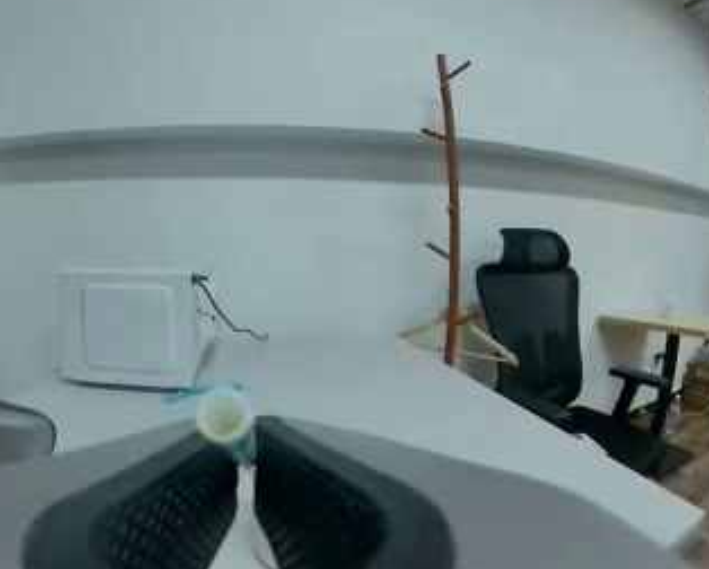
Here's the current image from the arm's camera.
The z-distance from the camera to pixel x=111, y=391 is 56.9 centimetres.
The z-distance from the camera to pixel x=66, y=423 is 42.0 centimetres.
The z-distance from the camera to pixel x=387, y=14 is 118.3 centimetres.
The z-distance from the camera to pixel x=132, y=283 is 56.2 centimetres.
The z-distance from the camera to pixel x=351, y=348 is 109.6 centimetres.
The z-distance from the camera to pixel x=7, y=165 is 85.5 centimetres.
